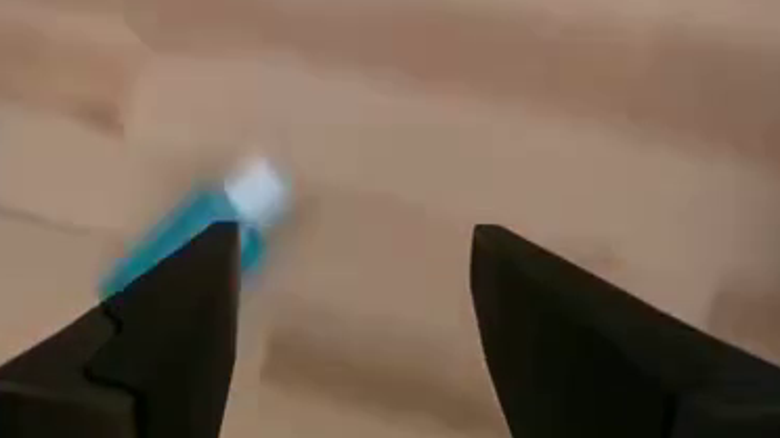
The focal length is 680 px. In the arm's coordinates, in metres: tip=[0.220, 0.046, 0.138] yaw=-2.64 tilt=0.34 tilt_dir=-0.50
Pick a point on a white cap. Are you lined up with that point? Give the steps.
White cap: at (256, 187)
Going straight down, the gripper lands at: (396, 153)
Gap right in the picture ≈ -0.055 m
Gap up in the picture ≈ -0.014 m
Picture right, in the arm's axes = (cos(yaw), sin(yaw)) = (cos(-2.64), sin(-2.64)) = (-0.877, -0.481)
Picture up, in the arm's axes = (-sin(yaw), cos(yaw)) = (0.481, -0.877)
Move = gap right * picture right + gap up * picture up = -0.055 * (-0.877, -0.481) + (-0.014) * (0.481, -0.877) = (0.042, 0.039) m
New position = tip + move = (0.220, 0.046) + (0.042, 0.039) = (0.262, 0.085) m
Length of the move = sqrt(0.042^2 + 0.039^2) = 0.057 m
Lined up (within 0.02 m)? 0.057 >= 0.02, so no
